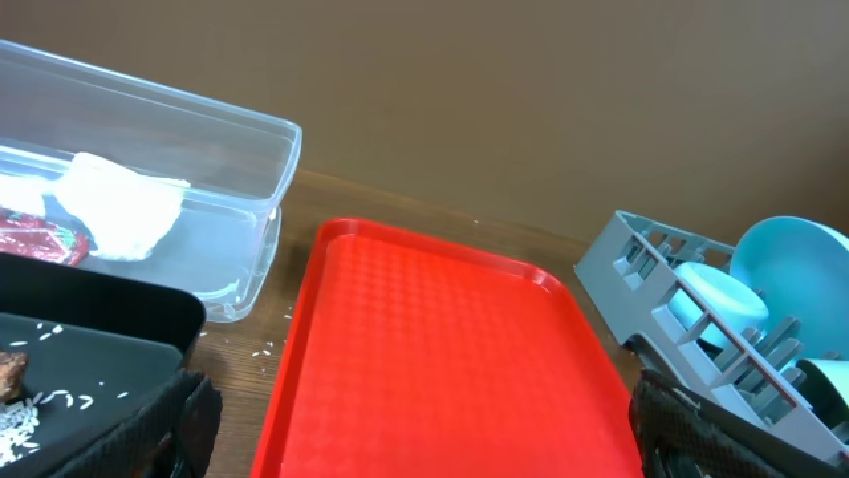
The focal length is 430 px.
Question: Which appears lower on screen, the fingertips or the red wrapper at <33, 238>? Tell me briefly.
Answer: The fingertips are lower in the 2D image.

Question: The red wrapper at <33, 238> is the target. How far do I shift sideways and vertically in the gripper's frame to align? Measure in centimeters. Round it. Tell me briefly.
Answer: It's 28 cm to the left and 6 cm down.

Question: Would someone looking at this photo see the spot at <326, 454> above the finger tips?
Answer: No.

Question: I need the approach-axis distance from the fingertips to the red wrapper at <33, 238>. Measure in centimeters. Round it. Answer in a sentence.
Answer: Only counting the approach direction, the red wrapper at <33, 238> is forward of the fingertip plane by 20 cm.

